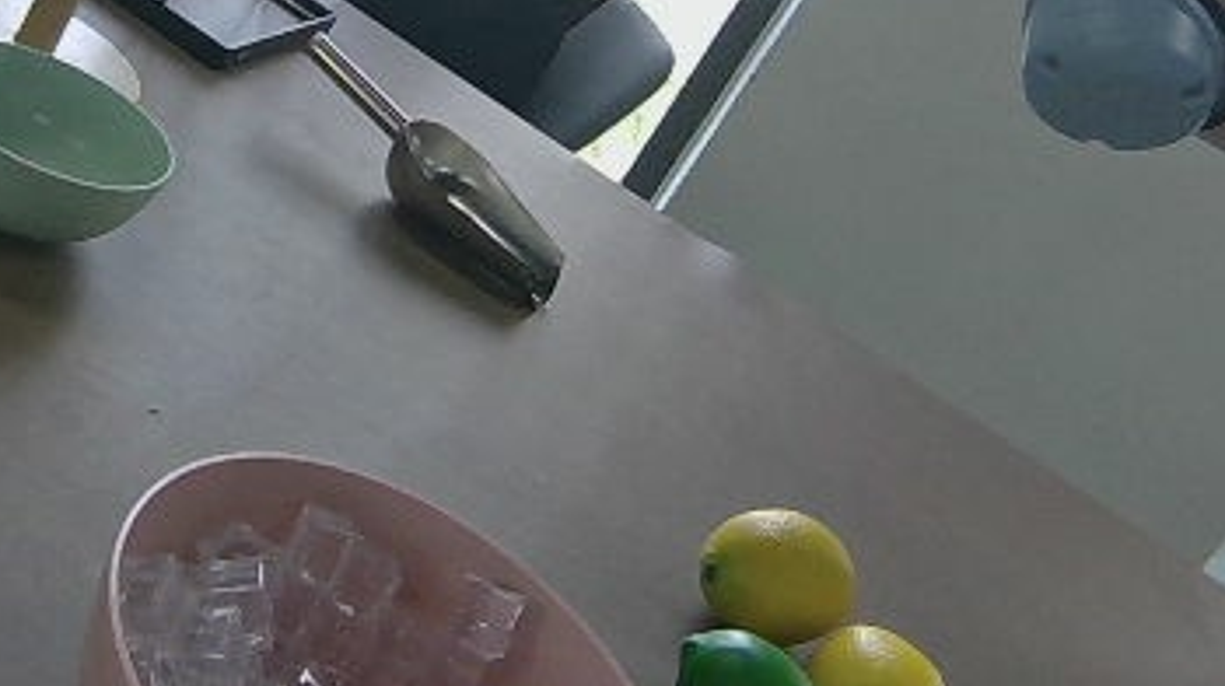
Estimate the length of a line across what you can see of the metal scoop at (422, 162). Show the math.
Physical size: about 23.9 cm
Edges: (310, 42), (547, 295)
Apparent size = sqrt((547 - 310)^2 + (295 - 42)^2) = 347 px
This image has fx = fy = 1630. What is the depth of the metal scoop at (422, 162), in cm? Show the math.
Distance from the camera = focal length * physical size / apparent size = 1630 * 23.9 / 347 = 112.3 cm
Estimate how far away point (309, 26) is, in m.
1.266
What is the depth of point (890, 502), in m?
1.079
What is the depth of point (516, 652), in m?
0.581
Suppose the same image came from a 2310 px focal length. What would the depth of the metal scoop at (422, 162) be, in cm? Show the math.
Distance from the camera = focal length * physical size / apparent size = 2310 * 23.9 / 347 = 159.1 cm
